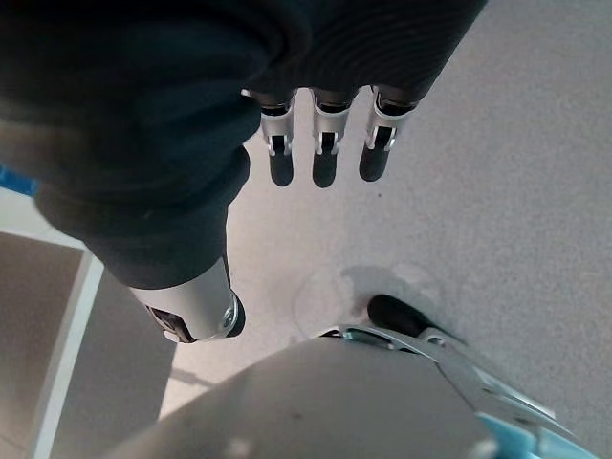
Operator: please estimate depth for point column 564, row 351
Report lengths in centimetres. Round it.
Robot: 51
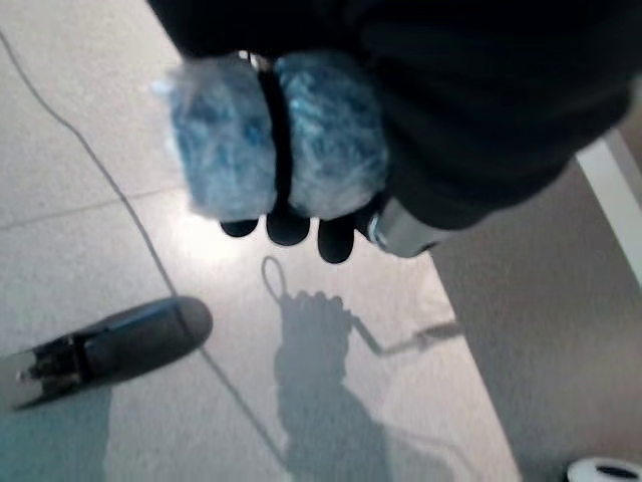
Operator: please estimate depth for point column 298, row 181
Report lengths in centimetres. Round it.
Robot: 9
